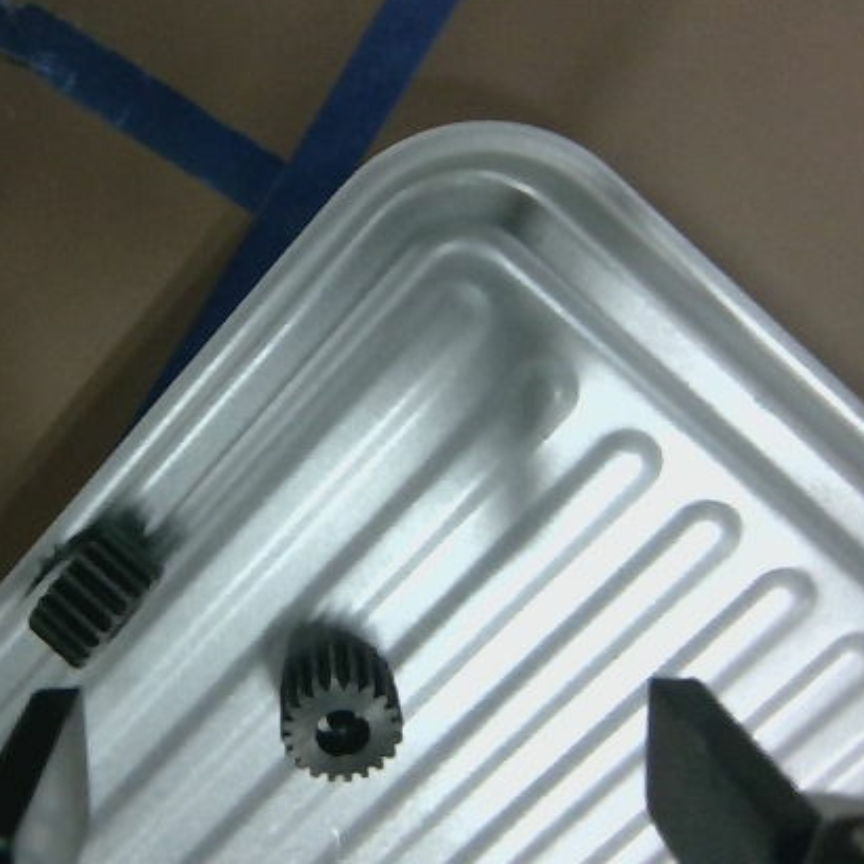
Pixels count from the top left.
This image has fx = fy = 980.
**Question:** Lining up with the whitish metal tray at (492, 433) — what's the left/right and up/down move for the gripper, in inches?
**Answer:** Move 0.9 inches to the right and 1.7 inches up.

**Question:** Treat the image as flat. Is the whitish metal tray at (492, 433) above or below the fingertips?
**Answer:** In the image, the whitish metal tray at (492, 433) is above the fingertips.

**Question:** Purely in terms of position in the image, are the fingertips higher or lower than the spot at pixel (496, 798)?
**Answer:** In the image, the fingertips appear higher than the spot at pixel (496, 798).

